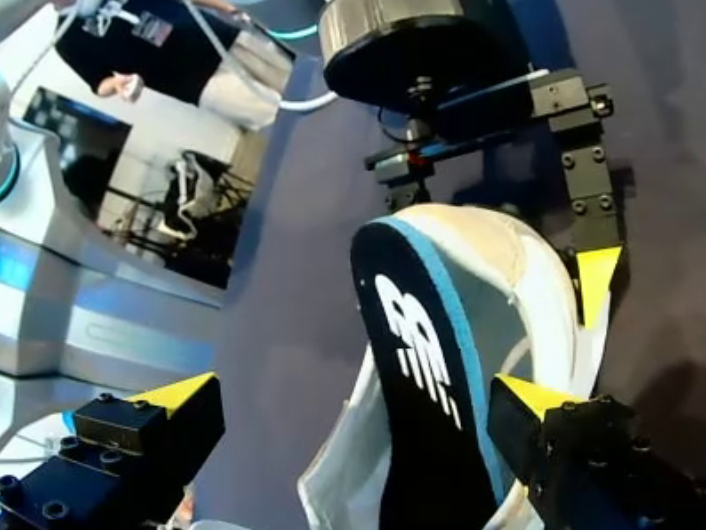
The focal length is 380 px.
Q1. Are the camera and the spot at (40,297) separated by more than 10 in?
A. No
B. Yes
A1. B. Yes

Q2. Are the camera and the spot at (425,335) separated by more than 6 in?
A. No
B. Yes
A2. A. No

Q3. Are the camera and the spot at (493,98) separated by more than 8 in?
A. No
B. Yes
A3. A. No

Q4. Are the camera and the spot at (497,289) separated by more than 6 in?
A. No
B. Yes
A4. A. No

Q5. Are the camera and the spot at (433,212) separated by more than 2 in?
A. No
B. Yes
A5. B. Yes

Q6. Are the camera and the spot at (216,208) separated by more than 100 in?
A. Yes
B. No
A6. B. No

